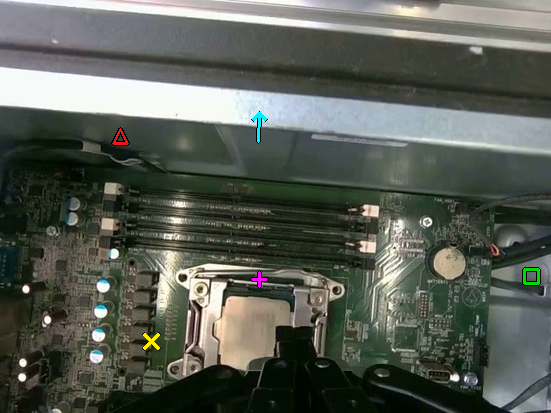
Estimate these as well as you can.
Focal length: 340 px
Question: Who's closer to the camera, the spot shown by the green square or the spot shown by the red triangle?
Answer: the spot shown by the red triangle

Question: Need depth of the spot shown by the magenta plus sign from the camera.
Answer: approx. 8.1 inches

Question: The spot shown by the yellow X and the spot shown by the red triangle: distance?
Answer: approx. 5.0 inches

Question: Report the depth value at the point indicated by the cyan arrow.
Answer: approx. 2.4 inches

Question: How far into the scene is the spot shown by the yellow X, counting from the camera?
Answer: approx. 8.1 inches

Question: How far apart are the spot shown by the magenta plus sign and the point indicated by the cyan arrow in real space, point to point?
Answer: approx. 6.1 inches

